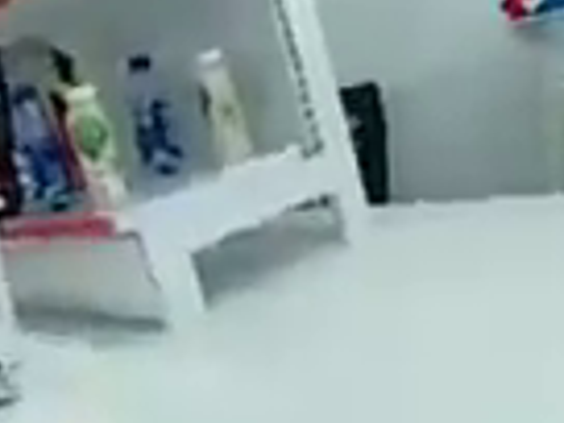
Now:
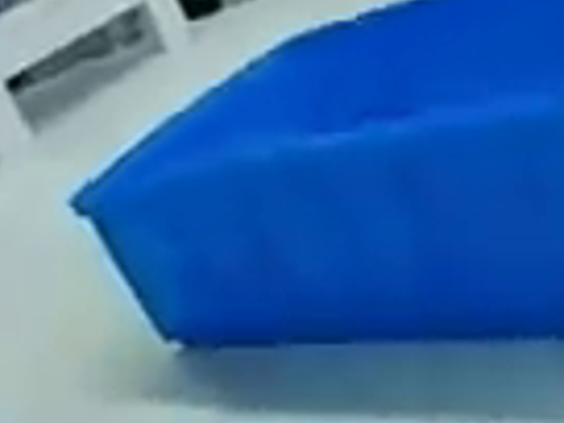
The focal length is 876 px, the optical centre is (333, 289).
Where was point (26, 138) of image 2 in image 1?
[201, 310]
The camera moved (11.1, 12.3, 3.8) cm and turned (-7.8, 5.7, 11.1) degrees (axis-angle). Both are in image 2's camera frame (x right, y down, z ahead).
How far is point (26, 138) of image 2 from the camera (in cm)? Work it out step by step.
Same point in image 1: (201, 310)
Lens distortion: too large to triangulate
Depth ≈ 110.3 cm
